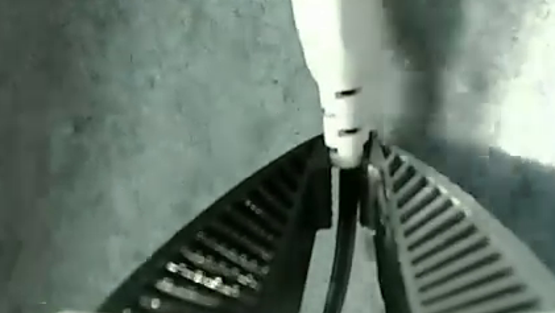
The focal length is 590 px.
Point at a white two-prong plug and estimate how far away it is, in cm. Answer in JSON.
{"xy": [334, 19], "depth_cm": 11.0}
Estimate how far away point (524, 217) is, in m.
0.116
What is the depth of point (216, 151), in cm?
15.6
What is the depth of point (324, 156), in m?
0.121
